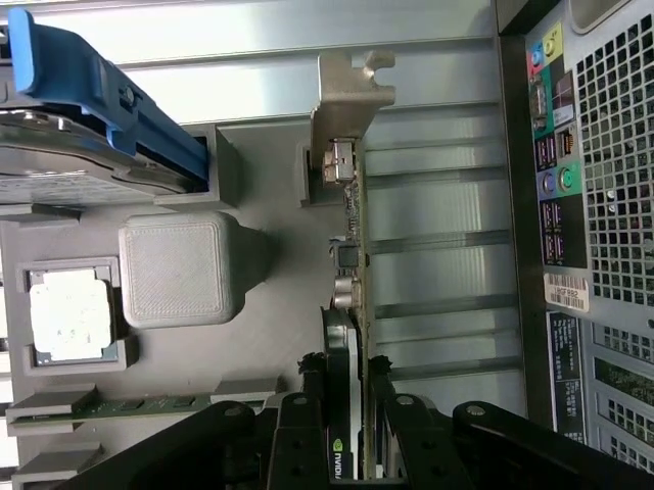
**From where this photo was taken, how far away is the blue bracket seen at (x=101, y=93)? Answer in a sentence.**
From the viewpoint of this photo, the blue bracket seen at (x=101, y=93) is 94 millimeters away.

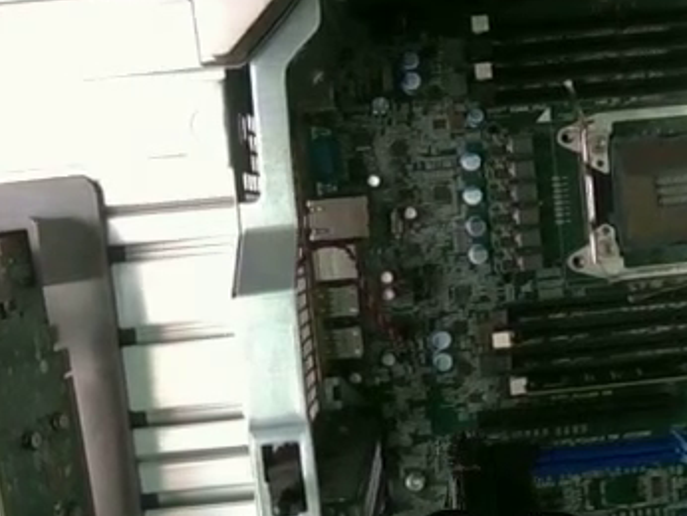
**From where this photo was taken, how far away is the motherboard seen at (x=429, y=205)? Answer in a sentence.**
From the viewpoint of this photo, the motherboard seen at (x=429, y=205) is 346 millimeters away.

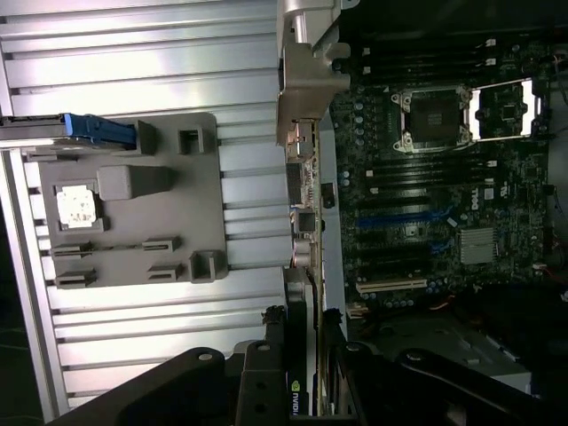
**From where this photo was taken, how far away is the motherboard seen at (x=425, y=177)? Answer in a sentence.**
From the viewpoint of this photo, the motherboard seen at (x=425, y=177) is 421 millimeters away.

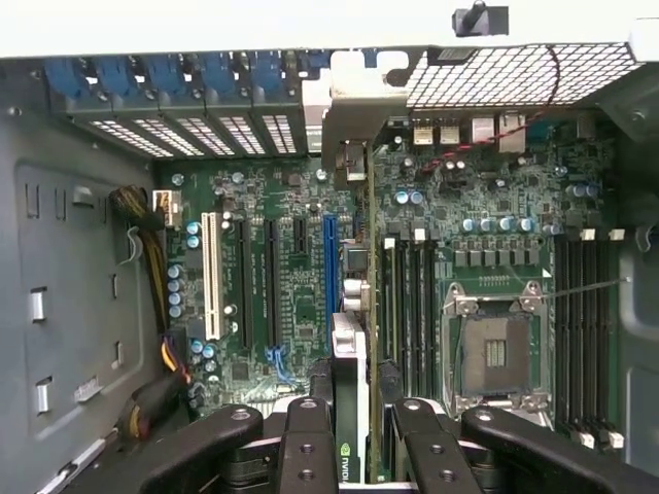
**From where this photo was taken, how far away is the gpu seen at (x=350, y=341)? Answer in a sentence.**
From the viewpoint of this photo, the gpu seen at (x=350, y=341) is 139 millimeters away.

